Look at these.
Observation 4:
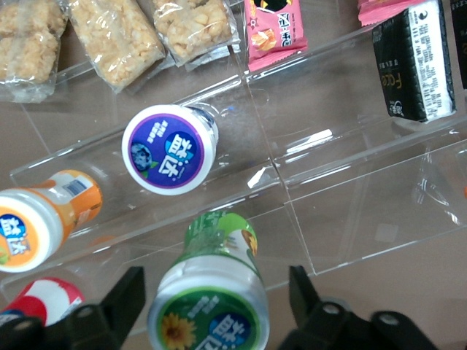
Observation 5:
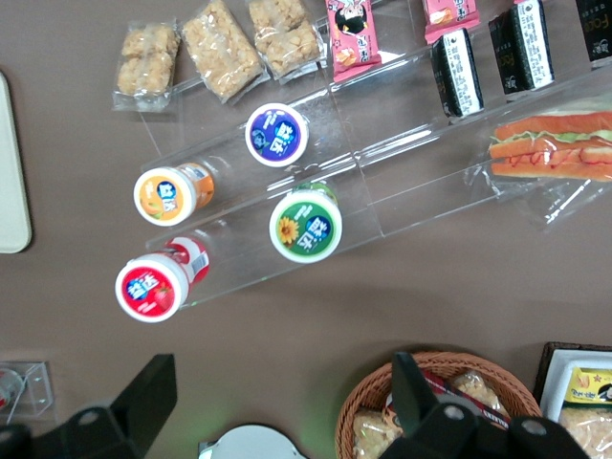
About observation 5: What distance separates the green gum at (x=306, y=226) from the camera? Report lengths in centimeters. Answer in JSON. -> {"value_cm": 27.6}
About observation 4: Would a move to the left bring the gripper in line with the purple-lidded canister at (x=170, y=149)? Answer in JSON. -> {"value": true}
